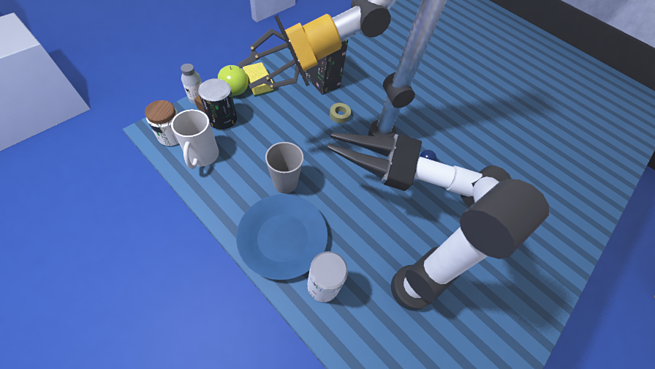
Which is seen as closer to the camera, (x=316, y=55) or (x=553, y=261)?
(x=316, y=55)

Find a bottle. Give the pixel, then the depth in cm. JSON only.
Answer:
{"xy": [191, 81], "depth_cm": 79.5}

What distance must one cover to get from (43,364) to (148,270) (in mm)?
459

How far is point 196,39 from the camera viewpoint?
2210 millimetres

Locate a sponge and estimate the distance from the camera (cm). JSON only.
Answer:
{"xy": [255, 75], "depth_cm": 88.6}

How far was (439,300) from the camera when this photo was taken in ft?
2.147

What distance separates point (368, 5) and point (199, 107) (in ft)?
1.710

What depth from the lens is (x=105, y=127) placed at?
1.764m

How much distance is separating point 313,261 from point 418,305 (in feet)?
0.764

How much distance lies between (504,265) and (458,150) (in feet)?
1.048

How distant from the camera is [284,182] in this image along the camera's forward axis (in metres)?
0.689

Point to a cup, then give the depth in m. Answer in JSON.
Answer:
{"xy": [284, 162], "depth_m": 0.735}

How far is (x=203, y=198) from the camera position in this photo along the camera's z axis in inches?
28.28

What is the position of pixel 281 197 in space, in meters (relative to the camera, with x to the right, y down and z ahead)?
(-0.104, 0.029, 0.714)

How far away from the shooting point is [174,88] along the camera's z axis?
196.1cm

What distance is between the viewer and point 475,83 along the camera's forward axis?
3.341ft

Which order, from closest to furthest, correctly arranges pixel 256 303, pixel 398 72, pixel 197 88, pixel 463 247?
pixel 463 247 → pixel 398 72 → pixel 197 88 → pixel 256 303

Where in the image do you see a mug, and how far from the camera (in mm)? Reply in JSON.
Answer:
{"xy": [197, 143], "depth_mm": 690}

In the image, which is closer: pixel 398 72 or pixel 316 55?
pixel 316 55

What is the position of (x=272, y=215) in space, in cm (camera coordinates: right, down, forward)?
(-12.4, 7.0, 70.8)

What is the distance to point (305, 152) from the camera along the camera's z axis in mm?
812
